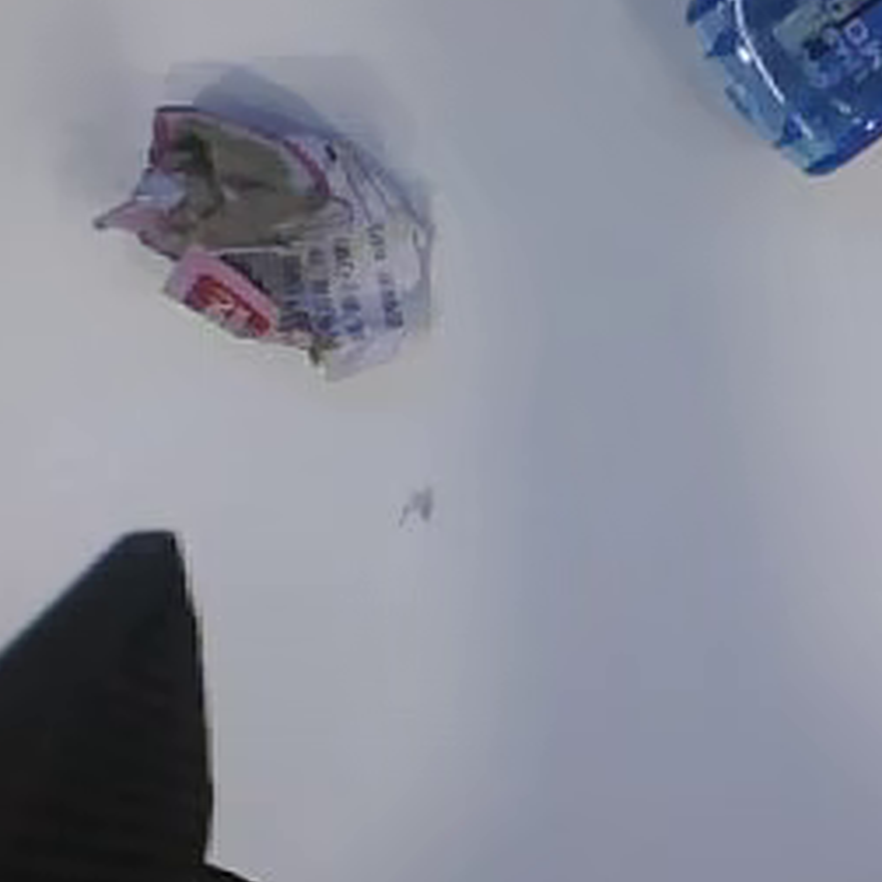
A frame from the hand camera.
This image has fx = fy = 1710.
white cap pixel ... No white cap in view.
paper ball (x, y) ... x=271, y=232
